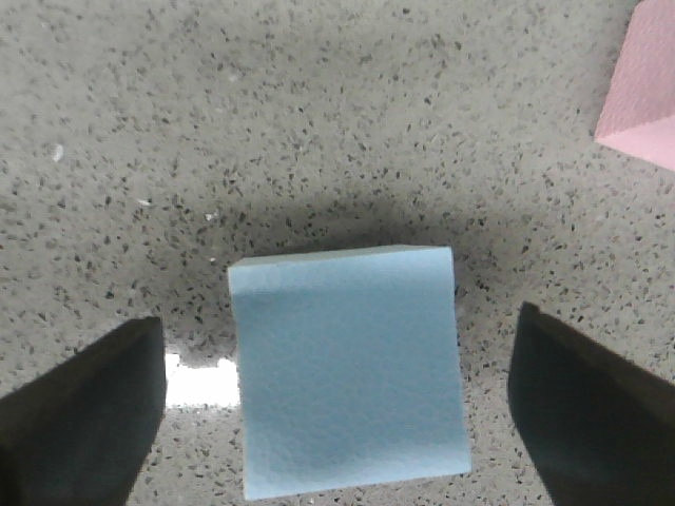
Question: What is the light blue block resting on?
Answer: A grey speckled surface

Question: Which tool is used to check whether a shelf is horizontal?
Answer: A spirit level

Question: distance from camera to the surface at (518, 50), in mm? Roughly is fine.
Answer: It's 208 millimeters away.

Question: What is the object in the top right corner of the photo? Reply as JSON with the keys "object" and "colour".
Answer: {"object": "block", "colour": "pink"}

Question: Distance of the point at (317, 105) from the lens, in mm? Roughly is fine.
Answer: Close to 198 millimeters.

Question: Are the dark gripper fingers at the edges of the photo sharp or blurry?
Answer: Blurry

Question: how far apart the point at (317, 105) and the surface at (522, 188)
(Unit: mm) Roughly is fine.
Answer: They're about 87 millimeters apart.

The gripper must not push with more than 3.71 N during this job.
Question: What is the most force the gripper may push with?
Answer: 3.71 N

